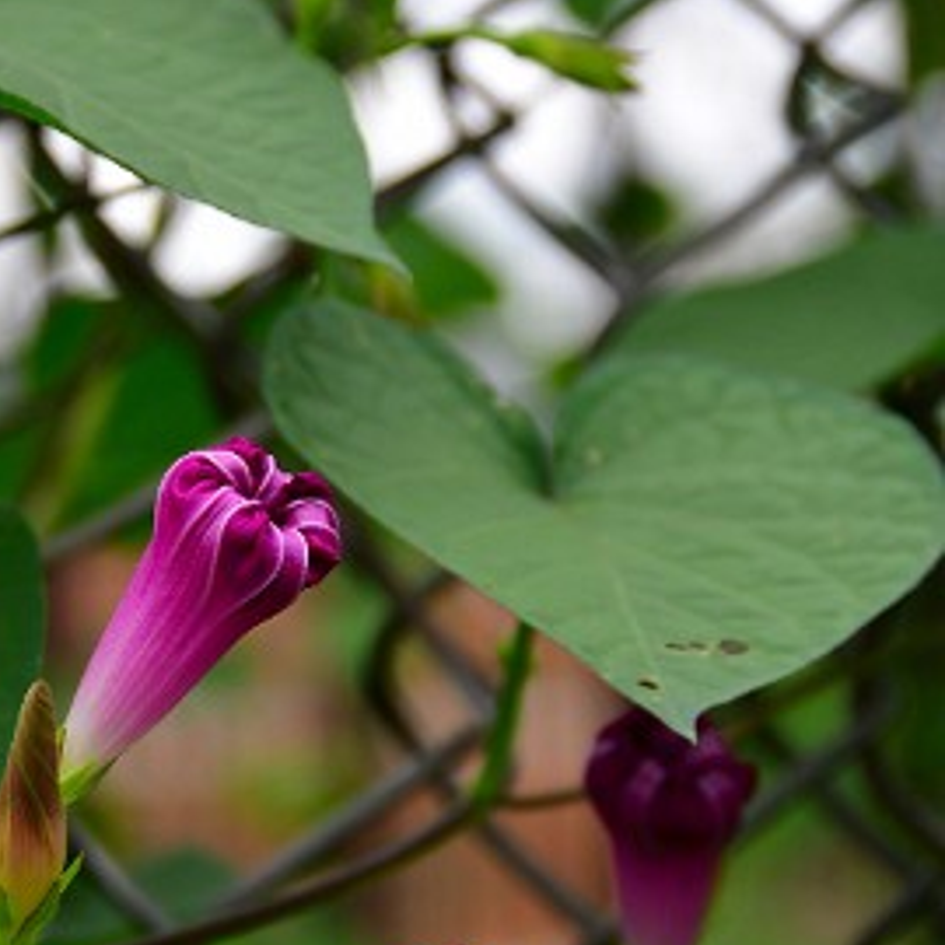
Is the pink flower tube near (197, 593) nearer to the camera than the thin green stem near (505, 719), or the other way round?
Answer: The pink flower tube.
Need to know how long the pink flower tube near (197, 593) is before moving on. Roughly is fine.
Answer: About 4 centimetres.
